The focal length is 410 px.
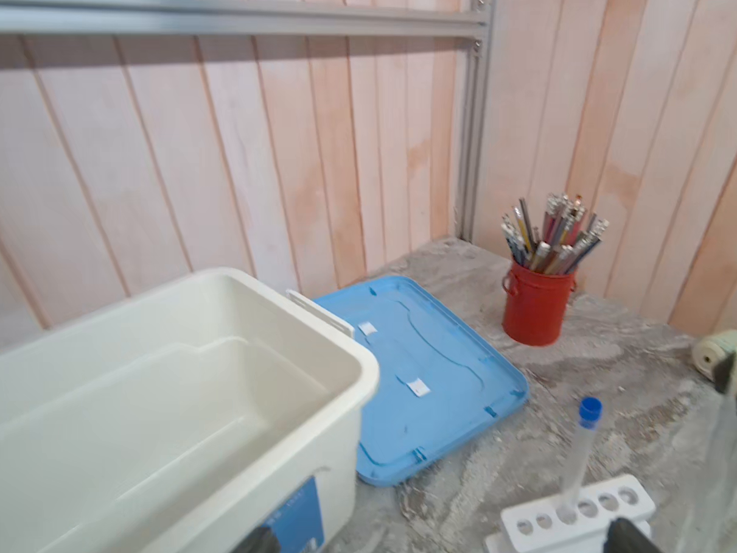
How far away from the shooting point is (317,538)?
1.123 ft

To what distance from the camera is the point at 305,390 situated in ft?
1.29

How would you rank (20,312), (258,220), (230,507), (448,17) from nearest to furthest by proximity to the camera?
(230,507), (20,312), (258,220), (448,17)

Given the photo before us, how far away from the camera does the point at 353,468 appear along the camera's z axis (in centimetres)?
35.0

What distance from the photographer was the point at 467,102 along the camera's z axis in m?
0.80

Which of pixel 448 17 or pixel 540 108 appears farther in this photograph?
pixel 540 108

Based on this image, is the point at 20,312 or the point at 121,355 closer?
the point at 121,355

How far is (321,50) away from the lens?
591 millimetres

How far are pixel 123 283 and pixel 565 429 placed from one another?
0.53 metres

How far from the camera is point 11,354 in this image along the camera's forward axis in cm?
35.0

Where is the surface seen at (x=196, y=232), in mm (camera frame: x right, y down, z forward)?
(-203, -47, 553)

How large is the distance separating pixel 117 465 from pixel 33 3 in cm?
36.0

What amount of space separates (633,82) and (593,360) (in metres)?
0.41

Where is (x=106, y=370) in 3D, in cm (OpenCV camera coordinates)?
(-22.1, 7.8, 39.6)

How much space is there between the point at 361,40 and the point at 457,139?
28.9 cm

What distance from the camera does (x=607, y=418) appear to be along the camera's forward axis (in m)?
0.45

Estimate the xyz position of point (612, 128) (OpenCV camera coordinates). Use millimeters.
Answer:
(409, -232, 640)

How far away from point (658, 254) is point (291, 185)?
0.61 m

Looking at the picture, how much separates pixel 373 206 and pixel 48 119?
42.1 centimetres

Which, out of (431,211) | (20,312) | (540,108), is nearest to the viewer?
(20,312)

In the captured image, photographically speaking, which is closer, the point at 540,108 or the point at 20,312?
the point at 20,312

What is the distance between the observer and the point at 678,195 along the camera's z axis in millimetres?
593

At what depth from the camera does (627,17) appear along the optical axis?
0.58 metres
